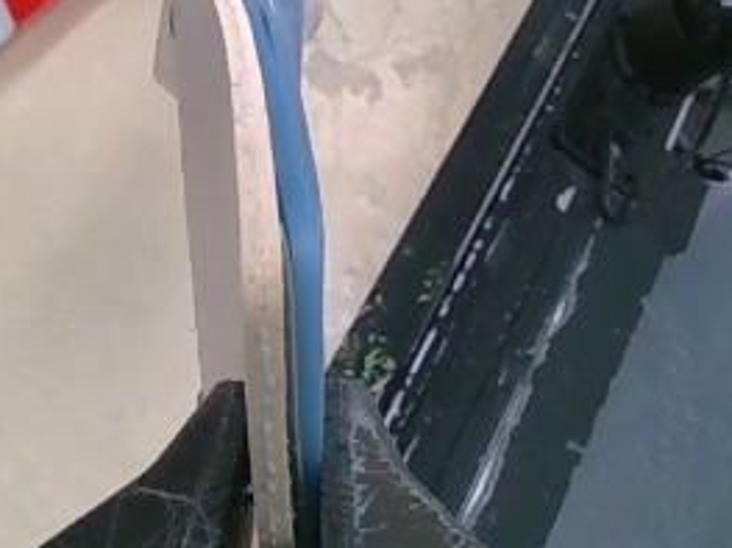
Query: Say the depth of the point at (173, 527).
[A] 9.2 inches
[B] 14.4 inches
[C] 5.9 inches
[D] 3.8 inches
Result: [D]
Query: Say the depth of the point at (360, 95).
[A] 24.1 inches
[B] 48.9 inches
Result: [A]
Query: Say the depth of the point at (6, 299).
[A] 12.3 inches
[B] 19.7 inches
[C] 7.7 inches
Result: [B]
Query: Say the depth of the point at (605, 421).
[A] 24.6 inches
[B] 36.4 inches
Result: [A]
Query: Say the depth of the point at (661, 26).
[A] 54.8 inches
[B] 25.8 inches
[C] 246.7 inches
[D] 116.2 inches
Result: [B]
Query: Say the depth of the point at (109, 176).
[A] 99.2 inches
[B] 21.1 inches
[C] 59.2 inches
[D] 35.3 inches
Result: [B]
